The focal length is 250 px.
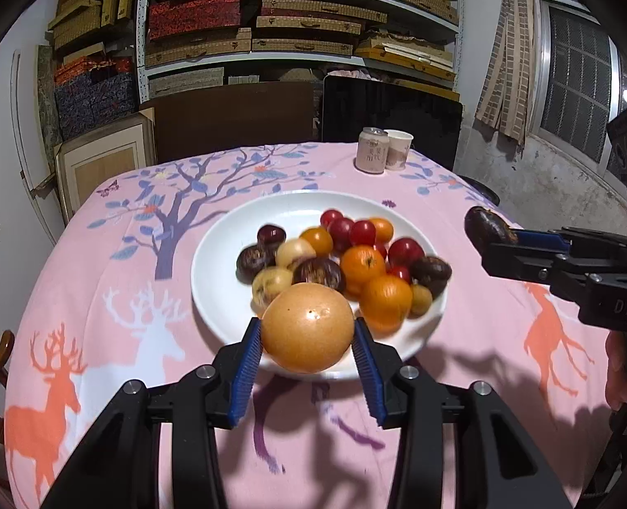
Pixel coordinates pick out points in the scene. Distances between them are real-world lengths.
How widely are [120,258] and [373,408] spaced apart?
13.29 inches

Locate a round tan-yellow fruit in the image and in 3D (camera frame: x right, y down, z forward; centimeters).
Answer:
(308, 326), at (-0.2, 2.9, 10.0)

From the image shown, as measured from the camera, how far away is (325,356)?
0.323 feet

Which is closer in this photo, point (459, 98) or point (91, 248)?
point (91, 248)

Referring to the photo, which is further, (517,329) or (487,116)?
(487,116)

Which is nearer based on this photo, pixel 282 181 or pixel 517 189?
pixel 282 181

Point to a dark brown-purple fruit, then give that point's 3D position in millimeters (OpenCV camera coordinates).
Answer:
[485, 230], at (98, -14, 120)

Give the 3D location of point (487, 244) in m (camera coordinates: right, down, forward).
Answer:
(0.098, -0.006, 0.118)

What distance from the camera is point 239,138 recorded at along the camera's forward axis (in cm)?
115.9

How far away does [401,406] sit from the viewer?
0.212 ft

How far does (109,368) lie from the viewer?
0.502ft

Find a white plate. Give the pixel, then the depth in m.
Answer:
[220,275], 0.243 m

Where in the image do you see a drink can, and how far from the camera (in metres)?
[372, 149], 0.473 metres

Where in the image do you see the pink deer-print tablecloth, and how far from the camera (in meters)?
(105, 278), 0.228 meters

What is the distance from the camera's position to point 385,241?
0.287 meters

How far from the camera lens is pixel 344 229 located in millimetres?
266

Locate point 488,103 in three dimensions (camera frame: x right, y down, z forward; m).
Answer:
(1.094, -0.951, 1.079)

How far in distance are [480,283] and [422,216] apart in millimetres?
155

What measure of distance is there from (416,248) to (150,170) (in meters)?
0.567

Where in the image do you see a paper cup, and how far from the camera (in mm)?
(398, 148), 496 mm

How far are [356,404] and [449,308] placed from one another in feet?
0.493

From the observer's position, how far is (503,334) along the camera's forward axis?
21.6 cm

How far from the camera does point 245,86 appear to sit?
1.022 metres
